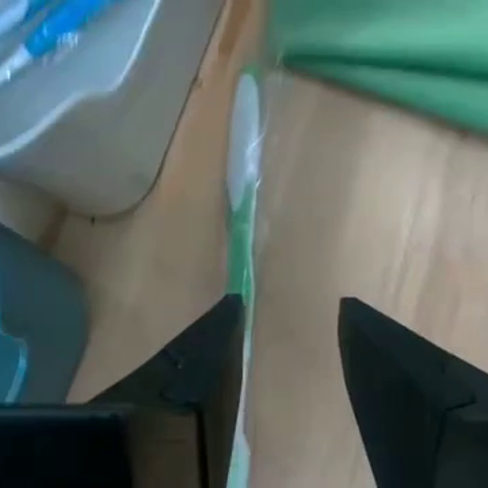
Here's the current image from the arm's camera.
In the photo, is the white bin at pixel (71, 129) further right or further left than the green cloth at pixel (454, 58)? left
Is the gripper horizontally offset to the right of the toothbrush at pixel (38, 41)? yes
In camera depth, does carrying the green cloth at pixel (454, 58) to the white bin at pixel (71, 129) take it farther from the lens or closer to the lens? closer
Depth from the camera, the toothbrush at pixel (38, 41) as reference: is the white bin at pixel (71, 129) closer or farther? closer
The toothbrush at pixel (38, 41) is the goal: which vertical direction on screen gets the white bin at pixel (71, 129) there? up
